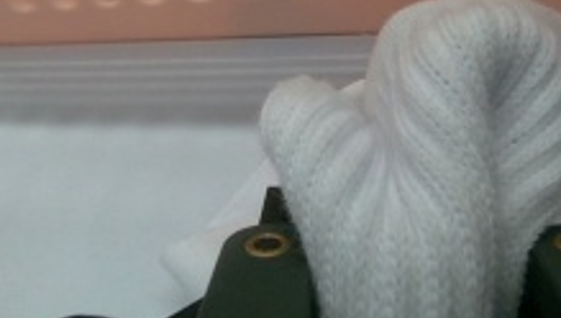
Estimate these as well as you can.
The picture puts the white ribbed knit sock at column 457, row 206 at a depth of 71 mm.
The picture puts the point at column 165, row 119 at a depth of 161 mm.
The picture puts the point at column 313, row 167 at a depth of 81 mm.
The picture puts the point at column 303, row 250 at a depth of 77 mm.
The picture puts the point at column 49, row 178 at a depth of 161 mm.
The picture puts the point at column 311, row 150 at a depth of 82 mm.
Between the point at column 331, row 129 and the point at column 32, row 260, the one closer to the camera is the point at column 331, row 129.
